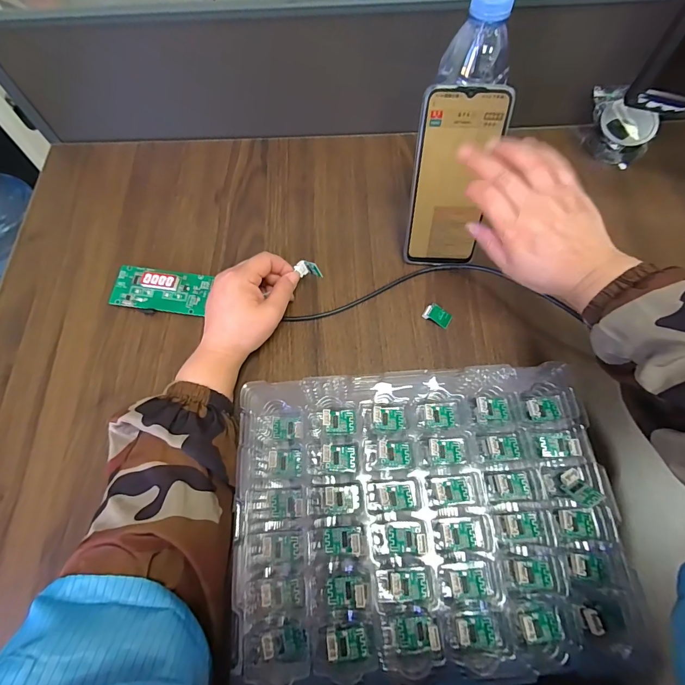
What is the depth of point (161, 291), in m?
0.38
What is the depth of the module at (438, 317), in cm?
38.5
